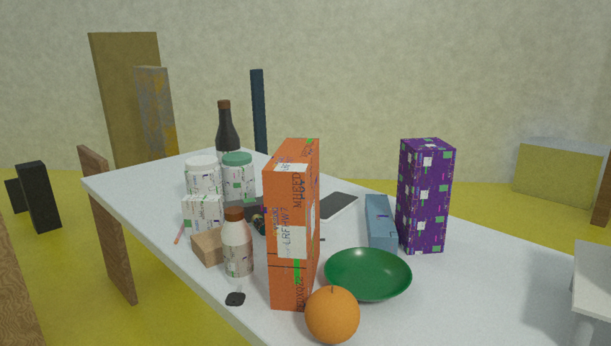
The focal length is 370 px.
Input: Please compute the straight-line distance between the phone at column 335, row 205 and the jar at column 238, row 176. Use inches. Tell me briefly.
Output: Around 9.0 inches.
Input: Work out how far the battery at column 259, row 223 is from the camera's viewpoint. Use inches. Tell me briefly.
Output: The camera is 28.9 inches from the battery at column 259, row 223.
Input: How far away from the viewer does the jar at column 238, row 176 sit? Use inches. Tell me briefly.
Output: Around 32.6 inches.
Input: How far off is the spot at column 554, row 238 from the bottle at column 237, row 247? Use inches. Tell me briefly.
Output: Looks like 96.9 inches.
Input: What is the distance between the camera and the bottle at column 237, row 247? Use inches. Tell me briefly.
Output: Approximately 22.3 inches.
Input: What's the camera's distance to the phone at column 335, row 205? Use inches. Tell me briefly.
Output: Roughly 33.2 inches.
